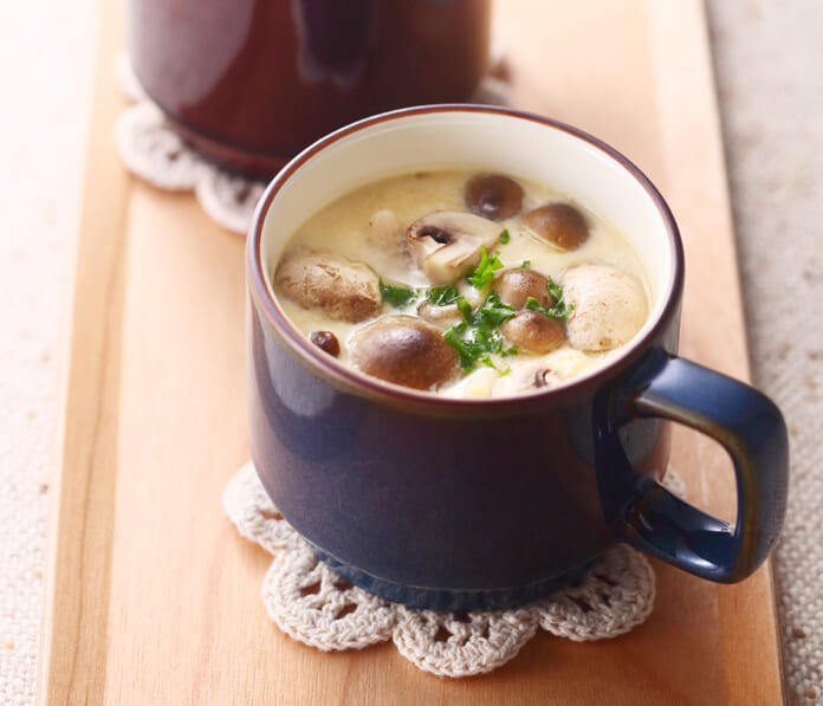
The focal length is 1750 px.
Query: The crochet doily at <426, 629> — depth (cm)? Format: JSON
Result: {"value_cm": 39.4}
Query: How wide is the blue ceramic mug at <498, 455>, for grasping purposes (cm)? Format: JSON
Result: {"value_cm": 10.3}
Query: Can u tell how long the mushroom at <403, 351> is
Measure in cm. Format: JSON
Result: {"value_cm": 2.3}
Query: What is the longest dimension of the white mushroom at <330, 285> (cm)? Format: JSON
Result: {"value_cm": 2.4}
Query: Distance of the blue ceramic mug at <498, 455> relative to the white mushroom at <330, 285> (cm)? Format: JSON
Result: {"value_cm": 6.5}
